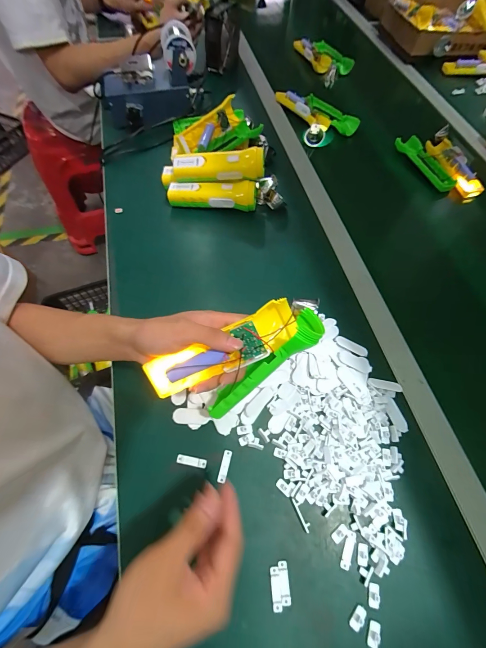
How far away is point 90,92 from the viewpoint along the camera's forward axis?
2.800 ft

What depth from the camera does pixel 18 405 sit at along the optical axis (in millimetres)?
283

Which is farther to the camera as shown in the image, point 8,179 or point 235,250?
point 8,179

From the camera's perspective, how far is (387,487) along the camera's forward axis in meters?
0.345

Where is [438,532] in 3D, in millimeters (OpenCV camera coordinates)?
(229, 243, 328)

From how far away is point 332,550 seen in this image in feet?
1.046

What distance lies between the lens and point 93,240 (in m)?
1.344

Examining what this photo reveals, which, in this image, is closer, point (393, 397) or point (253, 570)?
point (253, 570)

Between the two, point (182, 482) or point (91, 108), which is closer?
point (182, 482)

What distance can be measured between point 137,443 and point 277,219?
0.447 m

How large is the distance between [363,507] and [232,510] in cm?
18.0

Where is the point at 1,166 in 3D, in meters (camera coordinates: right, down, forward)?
(-1.451, -0.948, 1.691)

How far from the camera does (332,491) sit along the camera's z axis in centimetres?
33.8

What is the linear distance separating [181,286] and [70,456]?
1.012ft

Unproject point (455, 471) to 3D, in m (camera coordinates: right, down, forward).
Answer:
(0.269, 0.187, 0.356)

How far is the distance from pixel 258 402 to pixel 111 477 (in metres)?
0.220

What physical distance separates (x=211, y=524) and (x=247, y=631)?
0.155m

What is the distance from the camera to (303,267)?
509mm

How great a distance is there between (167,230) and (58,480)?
1.407ft

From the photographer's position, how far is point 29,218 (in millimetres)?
1572

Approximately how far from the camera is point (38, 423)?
29.9 cm

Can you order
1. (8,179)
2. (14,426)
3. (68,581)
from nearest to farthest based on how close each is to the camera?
1. (14,426)
2. (68,581)
3. (8,179)

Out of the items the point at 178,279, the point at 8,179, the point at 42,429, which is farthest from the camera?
the point at 8,179
